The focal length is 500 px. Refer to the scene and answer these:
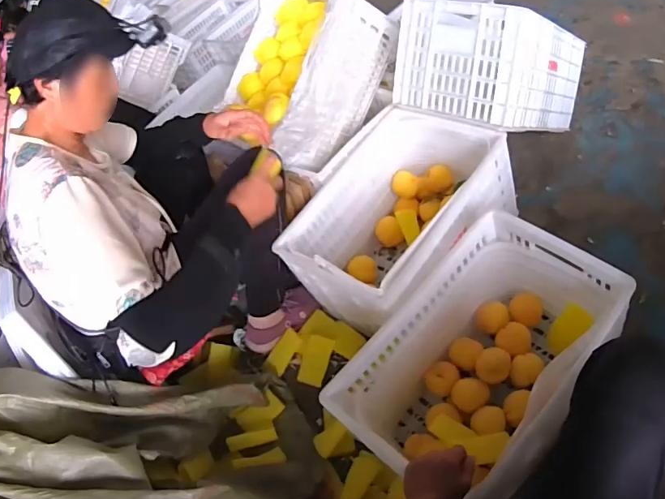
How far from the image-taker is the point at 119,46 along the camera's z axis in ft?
2.217

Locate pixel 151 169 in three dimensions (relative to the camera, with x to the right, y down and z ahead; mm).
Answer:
(-652, -284, 1695)

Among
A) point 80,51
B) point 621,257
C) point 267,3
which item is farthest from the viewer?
point 267,3

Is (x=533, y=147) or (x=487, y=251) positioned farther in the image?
(x=533, y=147)

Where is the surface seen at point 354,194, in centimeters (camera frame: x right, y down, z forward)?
(4.7, -12.1, 110.1)

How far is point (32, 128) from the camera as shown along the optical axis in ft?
2.277

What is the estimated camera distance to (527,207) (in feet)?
3.593

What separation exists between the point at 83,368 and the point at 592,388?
2.920 feet

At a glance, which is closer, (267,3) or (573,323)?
(573,323)

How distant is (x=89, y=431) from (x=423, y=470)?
0.658 m

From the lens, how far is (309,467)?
896 millimetres

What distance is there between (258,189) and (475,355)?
497 millimetres

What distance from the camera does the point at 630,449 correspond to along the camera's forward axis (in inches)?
15.30

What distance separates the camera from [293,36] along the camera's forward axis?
3.704ft

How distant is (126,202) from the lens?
793 millimetres

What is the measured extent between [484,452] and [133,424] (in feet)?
2.215

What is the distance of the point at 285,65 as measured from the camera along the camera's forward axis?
3.699 ft

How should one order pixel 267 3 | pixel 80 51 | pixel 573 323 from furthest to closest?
1. pixel 267 3
2. pixel 573 323
3. pixel 80 51

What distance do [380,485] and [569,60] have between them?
1035 millimetres

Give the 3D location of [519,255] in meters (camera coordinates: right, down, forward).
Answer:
(0.336, 0.012, 0.855)

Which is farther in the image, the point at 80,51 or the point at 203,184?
the point at 203,184

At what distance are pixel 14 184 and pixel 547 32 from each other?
103.3cm

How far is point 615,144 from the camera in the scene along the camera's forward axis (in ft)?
3.601
